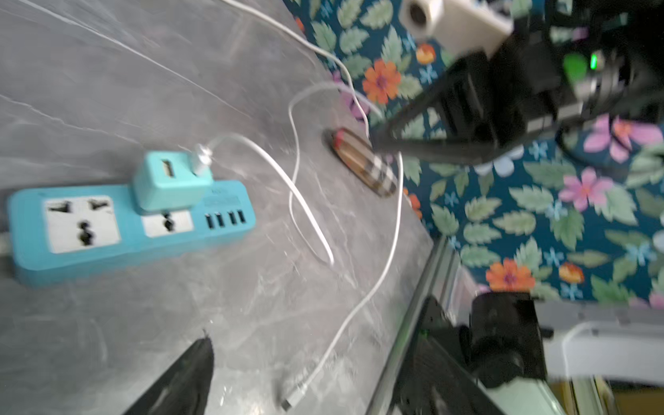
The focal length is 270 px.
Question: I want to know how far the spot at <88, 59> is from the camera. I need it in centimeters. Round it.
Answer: 24 cm

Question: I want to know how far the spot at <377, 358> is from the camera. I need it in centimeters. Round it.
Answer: 35 cm

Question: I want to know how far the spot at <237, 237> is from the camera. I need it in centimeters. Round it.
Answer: 26 cm

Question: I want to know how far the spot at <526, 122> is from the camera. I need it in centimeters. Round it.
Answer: 16 cm

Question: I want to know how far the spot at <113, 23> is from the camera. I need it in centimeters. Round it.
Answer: 27 cm

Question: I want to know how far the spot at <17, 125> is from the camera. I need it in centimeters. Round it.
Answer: 18 cm

